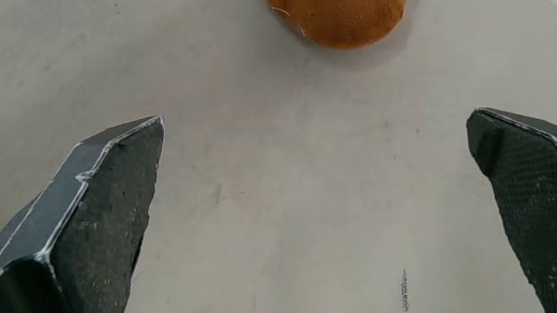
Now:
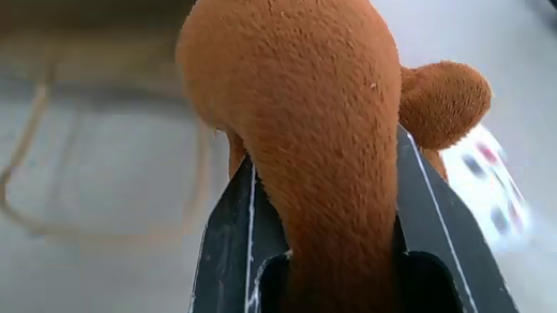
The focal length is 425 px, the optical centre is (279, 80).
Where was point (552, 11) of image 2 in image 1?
out of view
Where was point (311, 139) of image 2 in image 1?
moved
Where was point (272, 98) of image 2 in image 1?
moved
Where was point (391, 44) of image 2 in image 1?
moved
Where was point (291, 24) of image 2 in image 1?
moved
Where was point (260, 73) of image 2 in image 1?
moved
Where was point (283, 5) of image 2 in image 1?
moved
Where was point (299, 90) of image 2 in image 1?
moved
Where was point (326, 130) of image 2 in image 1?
moved
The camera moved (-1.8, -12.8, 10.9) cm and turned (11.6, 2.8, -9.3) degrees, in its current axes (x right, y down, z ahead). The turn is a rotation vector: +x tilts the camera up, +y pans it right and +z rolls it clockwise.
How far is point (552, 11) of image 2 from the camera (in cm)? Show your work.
Match in image 1: out of view, so can't triangulate
Estimated depth ~ 45.1 cm
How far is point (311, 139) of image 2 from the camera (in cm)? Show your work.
Match in image 1: it moved, so can't triangulate
Estimated depth ~ 6.1 cm
